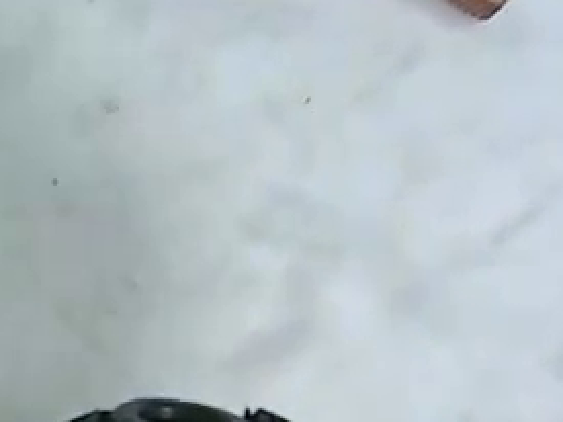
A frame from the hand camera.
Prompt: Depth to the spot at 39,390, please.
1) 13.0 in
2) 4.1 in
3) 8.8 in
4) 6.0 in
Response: 4) 6.0 in

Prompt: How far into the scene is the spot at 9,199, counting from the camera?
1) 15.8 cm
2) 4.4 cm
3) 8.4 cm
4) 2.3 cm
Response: 1) 15.8 cm

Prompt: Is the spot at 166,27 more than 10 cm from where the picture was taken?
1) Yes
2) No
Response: 1) Yes

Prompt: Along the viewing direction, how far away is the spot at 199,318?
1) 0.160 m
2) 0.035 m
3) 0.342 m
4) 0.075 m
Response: 1) 0.160 m

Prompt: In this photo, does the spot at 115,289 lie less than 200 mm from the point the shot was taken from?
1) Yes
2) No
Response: 1) Yes

